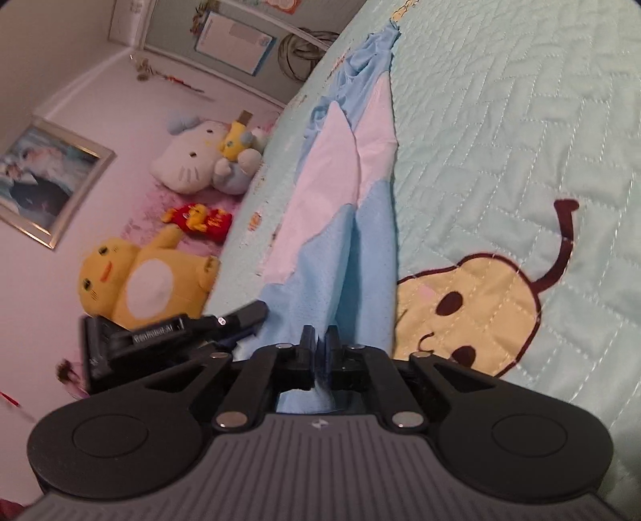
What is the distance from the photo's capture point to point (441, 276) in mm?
129

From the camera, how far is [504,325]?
90mm

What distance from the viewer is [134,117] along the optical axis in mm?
1566

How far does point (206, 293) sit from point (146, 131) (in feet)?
4.421

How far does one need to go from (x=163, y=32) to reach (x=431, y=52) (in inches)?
104.23

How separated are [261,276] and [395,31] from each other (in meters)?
0.421

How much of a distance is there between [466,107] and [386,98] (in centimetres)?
13.7

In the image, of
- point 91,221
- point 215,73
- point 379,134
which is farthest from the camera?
point 215,73

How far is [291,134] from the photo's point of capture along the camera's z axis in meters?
0.802

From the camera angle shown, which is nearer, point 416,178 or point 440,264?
point 440,264

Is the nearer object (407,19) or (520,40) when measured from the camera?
(520,40)

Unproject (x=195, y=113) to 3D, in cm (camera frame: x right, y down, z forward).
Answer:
(-92.4, -108.7, 184.3)

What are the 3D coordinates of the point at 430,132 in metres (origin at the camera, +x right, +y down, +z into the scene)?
(0.073, -0.089, 0.181)

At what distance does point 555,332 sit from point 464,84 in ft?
0.551

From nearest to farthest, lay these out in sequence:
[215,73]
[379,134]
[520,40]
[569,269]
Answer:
[569,269] → [520,40] → [379,134] → [215,73]

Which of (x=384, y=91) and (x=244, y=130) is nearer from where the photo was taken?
(x=384, y=91)

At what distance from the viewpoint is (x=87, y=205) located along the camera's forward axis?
125.5 centimetres

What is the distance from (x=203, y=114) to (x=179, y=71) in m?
0.573

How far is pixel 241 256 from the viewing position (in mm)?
672

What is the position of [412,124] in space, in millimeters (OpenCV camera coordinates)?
(69, -108, 209)

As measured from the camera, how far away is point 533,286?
3.37 inches

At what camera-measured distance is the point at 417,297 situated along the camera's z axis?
13.8 centimetres

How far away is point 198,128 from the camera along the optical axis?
136.4 cm
